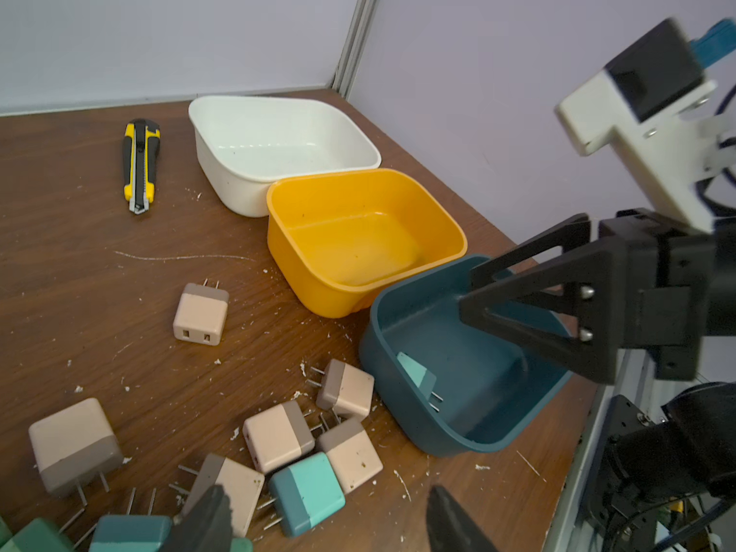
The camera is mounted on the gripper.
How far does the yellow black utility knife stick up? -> 0.8 inches
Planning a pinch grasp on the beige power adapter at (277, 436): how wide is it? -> 1.8 inches
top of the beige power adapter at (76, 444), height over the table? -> 1.0 inches
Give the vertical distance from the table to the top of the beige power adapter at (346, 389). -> 1.1 inches
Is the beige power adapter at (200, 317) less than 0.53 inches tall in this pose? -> no
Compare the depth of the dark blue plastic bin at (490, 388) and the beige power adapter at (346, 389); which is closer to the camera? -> the beige power adapter
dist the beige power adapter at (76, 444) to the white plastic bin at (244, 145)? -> 16.6 inches
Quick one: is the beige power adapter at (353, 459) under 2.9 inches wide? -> yes
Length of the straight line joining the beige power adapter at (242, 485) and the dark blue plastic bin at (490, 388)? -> 11.6 inches
